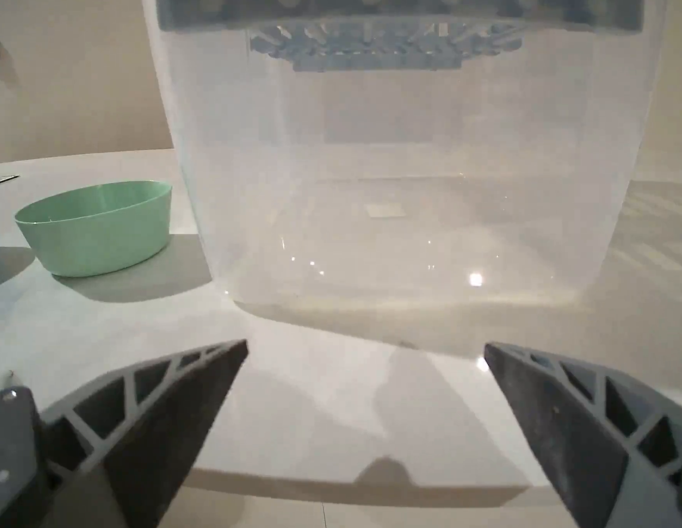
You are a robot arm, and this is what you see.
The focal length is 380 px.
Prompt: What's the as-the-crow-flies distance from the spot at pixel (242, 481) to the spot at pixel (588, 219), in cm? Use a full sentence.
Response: Going straight from the spot at pixel (242, 481) to the spot at pixel (588, 219) covers 19.9 cm.

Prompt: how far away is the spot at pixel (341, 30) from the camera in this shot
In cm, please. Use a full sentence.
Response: The spot at pixel (341, 30) sits 14.5 cm from the camera.

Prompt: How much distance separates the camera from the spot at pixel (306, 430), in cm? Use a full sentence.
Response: The camera is separated from the spot at pixel (306, 430) by 13.8 cm.

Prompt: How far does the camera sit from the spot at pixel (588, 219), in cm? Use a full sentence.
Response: Along the camera's viewing axis, the spot at pixel (588, 219) is 18.4 cm out.

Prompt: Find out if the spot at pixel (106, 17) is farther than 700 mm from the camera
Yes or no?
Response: Yes.

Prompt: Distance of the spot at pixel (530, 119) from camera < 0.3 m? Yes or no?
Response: Yes.

